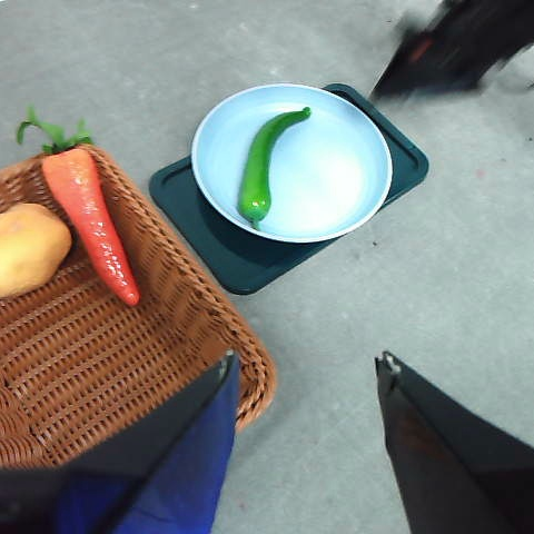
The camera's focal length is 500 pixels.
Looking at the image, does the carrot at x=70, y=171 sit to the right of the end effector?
No
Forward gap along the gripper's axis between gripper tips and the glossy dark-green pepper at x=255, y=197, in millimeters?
373 mm
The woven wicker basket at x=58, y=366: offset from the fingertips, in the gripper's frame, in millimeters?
202 mm to the left / 145 mm down / 248 mm forward
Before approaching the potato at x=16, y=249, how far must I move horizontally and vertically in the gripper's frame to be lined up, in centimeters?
22.7 cm to the left / 5.3 cm down
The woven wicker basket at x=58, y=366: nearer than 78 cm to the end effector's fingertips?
Yes
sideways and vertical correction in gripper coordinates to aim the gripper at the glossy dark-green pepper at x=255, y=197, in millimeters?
54 mm to the left / 36 mm down
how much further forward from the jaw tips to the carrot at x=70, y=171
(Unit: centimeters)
31.5 cm
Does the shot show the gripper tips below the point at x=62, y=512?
No
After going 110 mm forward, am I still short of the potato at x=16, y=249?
Yes
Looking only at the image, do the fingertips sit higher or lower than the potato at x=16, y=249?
Lower
